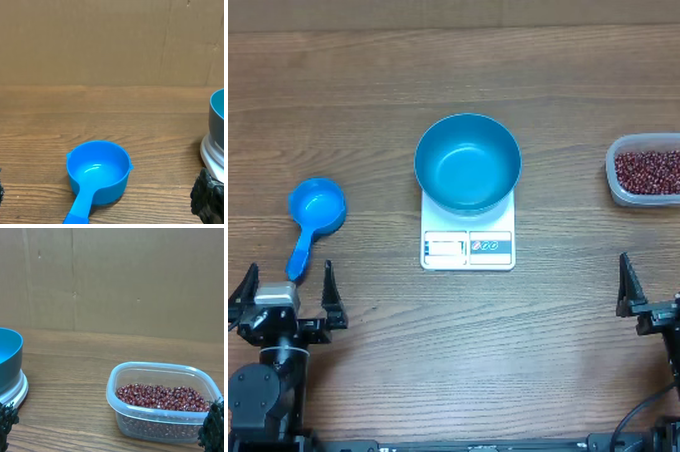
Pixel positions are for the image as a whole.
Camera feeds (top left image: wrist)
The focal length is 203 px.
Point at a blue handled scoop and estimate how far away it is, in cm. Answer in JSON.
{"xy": [96, 173], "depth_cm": 30.9}
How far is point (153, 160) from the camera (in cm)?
33.9
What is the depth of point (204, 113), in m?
0.473
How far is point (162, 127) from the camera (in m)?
0.423
